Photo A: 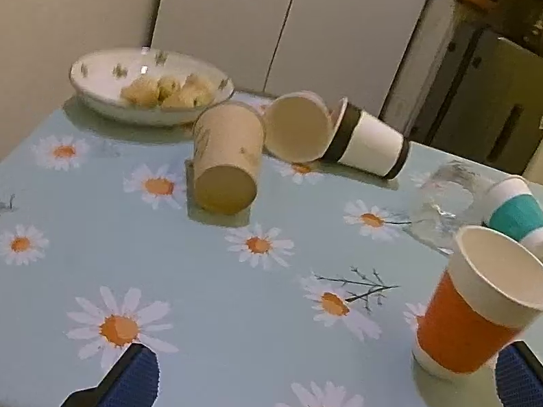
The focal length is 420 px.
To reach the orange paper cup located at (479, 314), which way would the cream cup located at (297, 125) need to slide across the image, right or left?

right

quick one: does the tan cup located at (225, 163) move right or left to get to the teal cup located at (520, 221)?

right

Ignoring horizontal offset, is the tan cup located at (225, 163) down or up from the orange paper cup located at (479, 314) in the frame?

up

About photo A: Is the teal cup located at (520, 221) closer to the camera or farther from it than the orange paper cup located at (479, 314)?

farther

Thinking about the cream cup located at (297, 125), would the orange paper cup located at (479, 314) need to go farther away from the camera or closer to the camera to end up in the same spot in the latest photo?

farther

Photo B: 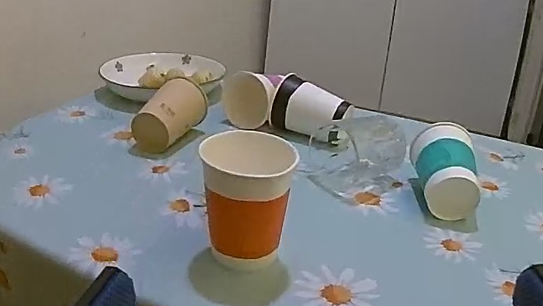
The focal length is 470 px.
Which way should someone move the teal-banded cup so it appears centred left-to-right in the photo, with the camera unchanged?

left

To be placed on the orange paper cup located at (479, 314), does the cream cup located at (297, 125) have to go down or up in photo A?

down

